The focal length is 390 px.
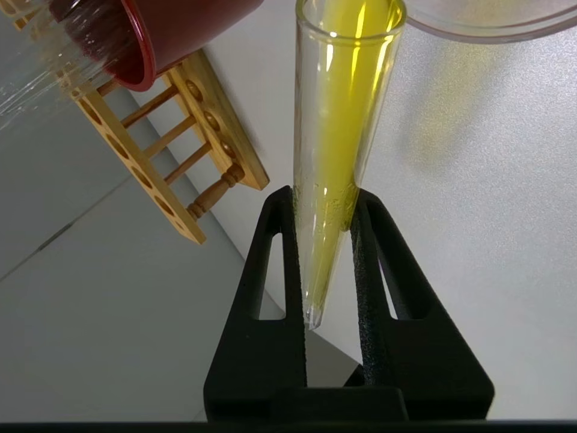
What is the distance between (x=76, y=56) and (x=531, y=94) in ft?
0.567

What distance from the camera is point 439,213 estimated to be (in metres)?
0.226

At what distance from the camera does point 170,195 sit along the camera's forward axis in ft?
0.966

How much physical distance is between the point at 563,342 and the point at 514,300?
1.43 inches

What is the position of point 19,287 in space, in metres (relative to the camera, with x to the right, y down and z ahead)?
(-0.317, 0.083, 0.455)

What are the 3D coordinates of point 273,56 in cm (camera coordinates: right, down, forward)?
(-0.9, -9.5, 22.9)

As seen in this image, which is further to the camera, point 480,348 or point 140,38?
point 480,348

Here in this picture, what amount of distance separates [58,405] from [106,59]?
54.2 cm

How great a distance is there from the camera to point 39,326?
0.482 m

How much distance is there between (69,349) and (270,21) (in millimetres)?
500

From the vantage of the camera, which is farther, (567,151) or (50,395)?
(50,395)

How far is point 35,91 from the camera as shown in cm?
15.1

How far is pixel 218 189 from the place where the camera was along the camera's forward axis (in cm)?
34.1

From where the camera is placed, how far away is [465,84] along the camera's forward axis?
6.17 inches

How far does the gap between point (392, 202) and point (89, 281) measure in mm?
429

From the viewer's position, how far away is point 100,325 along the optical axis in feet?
1.751

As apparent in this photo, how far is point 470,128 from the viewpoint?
0.170m

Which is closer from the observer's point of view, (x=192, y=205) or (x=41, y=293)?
(x=192, y=205)

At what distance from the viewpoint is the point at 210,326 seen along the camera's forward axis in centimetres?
66.9

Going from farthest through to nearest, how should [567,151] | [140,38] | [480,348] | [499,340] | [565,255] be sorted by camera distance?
[480,348], [499,340], [565,255], [567,151], [140,38]

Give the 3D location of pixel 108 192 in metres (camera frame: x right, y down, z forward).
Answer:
(-0.230, -0.031, 0.495)

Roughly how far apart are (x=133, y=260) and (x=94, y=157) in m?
0.153

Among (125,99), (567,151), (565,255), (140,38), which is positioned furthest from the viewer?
(125,99)
